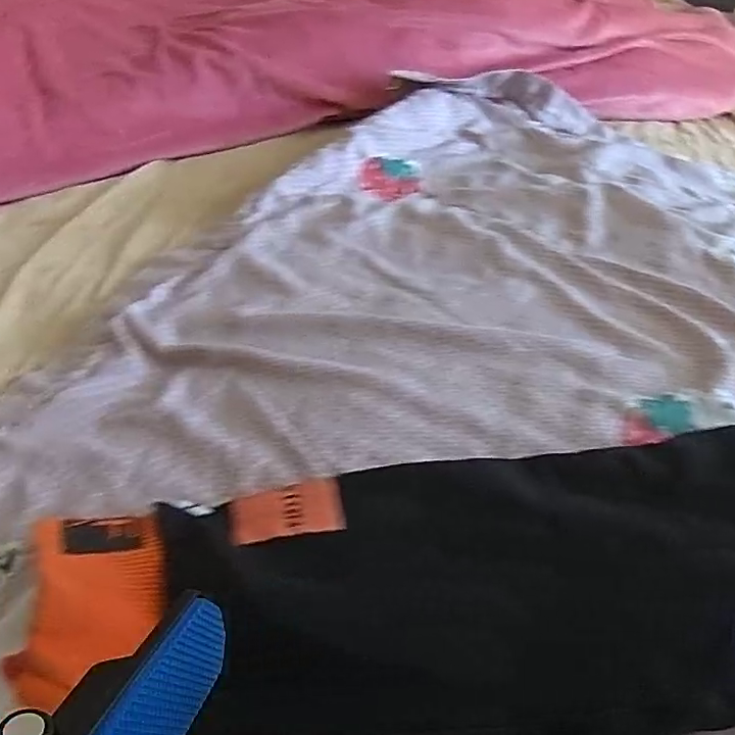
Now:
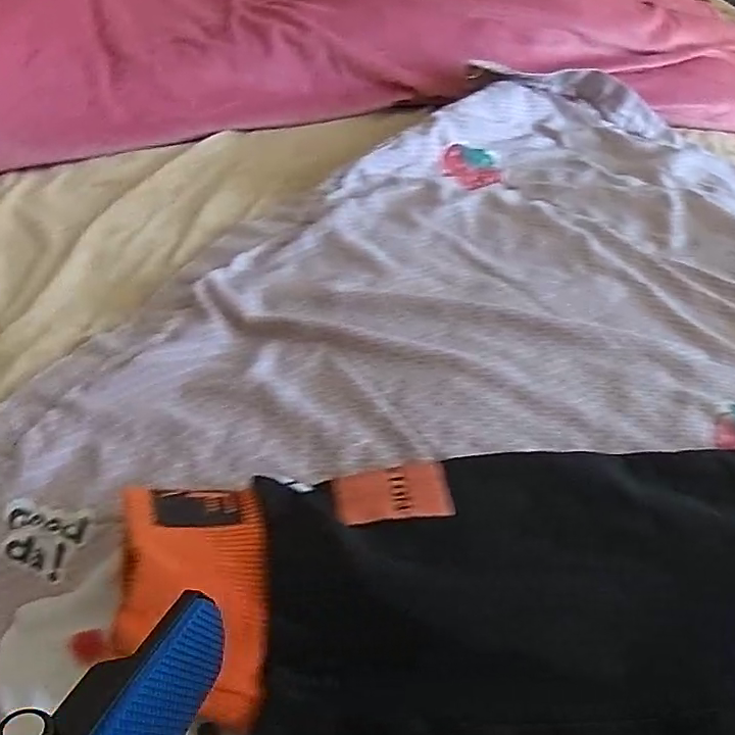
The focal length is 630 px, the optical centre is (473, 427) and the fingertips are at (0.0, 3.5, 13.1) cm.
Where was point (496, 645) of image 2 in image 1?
[380, 655]
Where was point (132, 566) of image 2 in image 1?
[43, 592]
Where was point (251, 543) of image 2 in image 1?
[150, 566]
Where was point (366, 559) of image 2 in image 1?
[257, 578]
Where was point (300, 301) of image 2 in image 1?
[211, 328]
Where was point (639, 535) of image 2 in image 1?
[535, 539]
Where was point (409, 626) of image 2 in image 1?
[295, 639]
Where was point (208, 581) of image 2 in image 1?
[110, 603]
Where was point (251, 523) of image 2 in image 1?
[151, 547]
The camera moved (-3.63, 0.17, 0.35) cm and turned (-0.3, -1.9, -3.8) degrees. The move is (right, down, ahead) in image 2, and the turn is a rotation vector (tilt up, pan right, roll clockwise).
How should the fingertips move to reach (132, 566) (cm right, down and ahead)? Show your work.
Match in image 1: (43, 592)
Lens distortion: too large to triangulate
Estimated depth ≈ 16.7 cm
Right of the camera ≈ -10.3 cm
Down from the camera ≈ 4.2 cm
Offset = (right, down, depth) − fingertips = (-10.3, 4.2, 16.7) − (0.0, 3.5, 13.1) = (-10.3, 0.7, 3.6) cm
Between the fingers? no
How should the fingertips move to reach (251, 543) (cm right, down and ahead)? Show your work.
Match in image 1: (150, 566)
Lens distortion: too large to triangulate
Estimated depth ≈ 19.7 cm
Right of the camera ≈ -7.3 cm
Down from the camera ≈ 3.8 cm
Offset = (right, down, depth) − fingertips = (-7.3, 3.8, 19.7) − (0.0, 3.5, 13.1) = (-7.3, 0.3, 6.6) cm
Between the fingers? no
